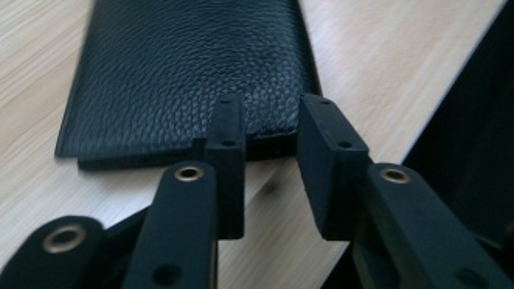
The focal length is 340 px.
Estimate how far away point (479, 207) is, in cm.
11.0
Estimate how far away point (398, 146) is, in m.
0.125
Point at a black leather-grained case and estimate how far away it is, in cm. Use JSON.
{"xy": [196, 38], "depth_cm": 14.6}
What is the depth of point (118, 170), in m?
0.130
